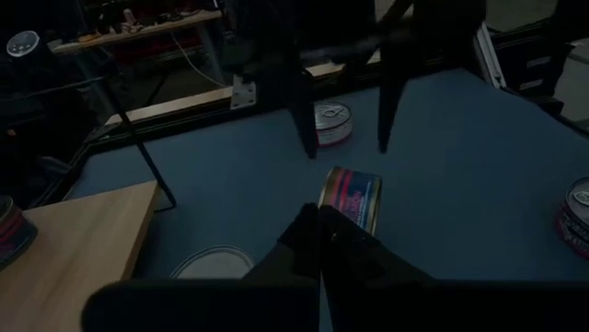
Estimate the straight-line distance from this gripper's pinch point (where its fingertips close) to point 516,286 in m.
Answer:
0.076

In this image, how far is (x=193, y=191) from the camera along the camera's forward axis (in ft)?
1.371

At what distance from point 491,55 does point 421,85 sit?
0.116 m

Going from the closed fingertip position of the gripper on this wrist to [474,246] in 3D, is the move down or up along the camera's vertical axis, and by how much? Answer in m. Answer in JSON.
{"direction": "down", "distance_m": 0.053}

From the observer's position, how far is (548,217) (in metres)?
0.282

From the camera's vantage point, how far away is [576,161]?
0.328 m

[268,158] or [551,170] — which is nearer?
[551,170]

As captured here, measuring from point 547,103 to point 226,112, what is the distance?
1.679ft

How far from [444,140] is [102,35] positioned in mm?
2957

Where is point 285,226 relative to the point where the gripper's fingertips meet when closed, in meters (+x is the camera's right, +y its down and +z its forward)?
(-0.022, 0.046, 0.226)

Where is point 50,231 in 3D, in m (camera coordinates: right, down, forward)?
(-0.281, 0.071, 0.336)

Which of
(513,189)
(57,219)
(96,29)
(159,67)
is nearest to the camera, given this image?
(513,189)

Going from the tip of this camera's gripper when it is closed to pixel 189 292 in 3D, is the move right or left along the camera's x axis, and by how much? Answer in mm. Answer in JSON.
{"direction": "left", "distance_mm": 23}

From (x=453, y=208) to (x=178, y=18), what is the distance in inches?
104.45

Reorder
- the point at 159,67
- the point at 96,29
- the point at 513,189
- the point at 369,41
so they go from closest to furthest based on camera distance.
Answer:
the point at 369,41
the point at 513,189
the point at 96,29
the point at 159,67

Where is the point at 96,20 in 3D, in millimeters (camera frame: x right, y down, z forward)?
(-1725, -1272, 2540)

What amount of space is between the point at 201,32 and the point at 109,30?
74.7cm

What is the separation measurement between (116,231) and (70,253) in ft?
0.152

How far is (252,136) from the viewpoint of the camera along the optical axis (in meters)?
0.508

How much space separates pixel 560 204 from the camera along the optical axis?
0.290 m

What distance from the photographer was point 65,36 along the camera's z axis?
8.430 ft

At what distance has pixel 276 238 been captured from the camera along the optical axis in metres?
0.325

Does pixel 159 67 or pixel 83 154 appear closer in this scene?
pixel 83 154

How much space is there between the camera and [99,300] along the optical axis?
36 millimetres

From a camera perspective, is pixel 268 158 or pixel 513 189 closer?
pixel 513 189

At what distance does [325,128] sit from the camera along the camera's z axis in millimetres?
426

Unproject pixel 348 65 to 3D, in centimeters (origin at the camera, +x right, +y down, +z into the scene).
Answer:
(9.9, -19.6, 56.5)
